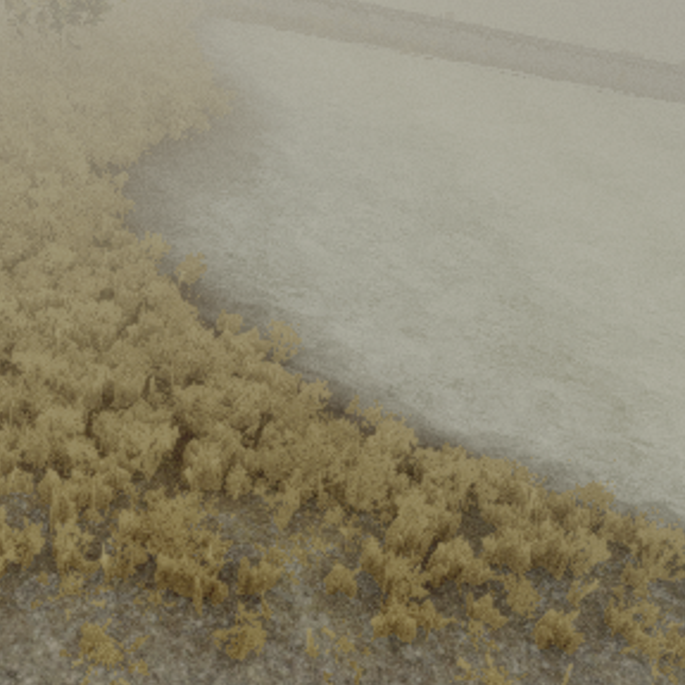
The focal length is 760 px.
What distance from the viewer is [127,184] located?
46.8 feet

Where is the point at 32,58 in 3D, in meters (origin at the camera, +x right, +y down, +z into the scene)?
(-7.99, -7.35, 18.11)

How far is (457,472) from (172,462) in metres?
3.25

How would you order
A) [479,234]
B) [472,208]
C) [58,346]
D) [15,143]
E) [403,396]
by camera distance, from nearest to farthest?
[58,346] → [403,396] → [15,143] → [479,234] → [472,208]

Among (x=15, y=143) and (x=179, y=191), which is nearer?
(x=15, y=143)

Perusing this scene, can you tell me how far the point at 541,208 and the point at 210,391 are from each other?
13387 millimetres

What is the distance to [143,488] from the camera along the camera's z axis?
7929mm

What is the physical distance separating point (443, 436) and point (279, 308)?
10.9ft

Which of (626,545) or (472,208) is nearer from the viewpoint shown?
(626,545)

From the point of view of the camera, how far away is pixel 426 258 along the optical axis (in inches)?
609

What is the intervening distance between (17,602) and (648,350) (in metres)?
12.0

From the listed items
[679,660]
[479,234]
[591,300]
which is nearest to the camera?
[679,660]

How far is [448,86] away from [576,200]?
35.0 feet

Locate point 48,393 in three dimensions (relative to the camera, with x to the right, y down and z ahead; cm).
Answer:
(-338, 57, 832)

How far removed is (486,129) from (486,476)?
18.1 meters

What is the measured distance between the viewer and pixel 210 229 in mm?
13749

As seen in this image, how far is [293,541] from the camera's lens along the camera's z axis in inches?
309

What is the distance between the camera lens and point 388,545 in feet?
26.2

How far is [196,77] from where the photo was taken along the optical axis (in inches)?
789

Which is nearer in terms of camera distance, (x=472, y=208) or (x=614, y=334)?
(x=614, y=334)

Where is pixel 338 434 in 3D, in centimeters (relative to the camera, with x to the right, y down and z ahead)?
(-11, 104, 915)

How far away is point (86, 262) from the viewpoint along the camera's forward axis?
36.8ft

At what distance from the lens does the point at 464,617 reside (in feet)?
25.5
